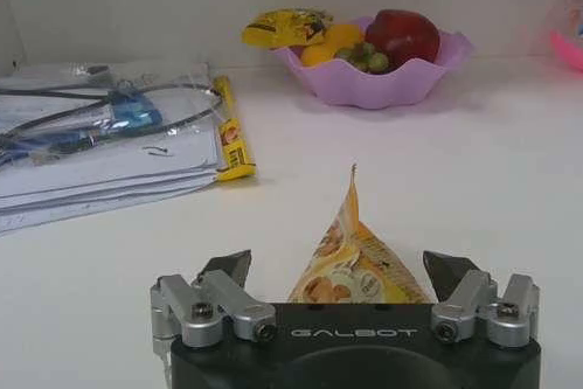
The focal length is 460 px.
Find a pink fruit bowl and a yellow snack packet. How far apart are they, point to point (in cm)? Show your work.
Pink fruit bowl: pixel (370, 67), depth ≈ 45.2 cm
Yellow snack packet: pixel (355, 266), depth ≈ 20.2 cm
Difference in the image plane ≈ 14.4 cm
Depth difference = 45.2 − 20.2 = 25.0 cm
Distance = √(difference in the image plane² + depth difference²) = √(14.4² + 25.0²) = 28.9 cm
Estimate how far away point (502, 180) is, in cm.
34.7
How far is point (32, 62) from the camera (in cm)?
59.5
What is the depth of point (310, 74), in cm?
44.7
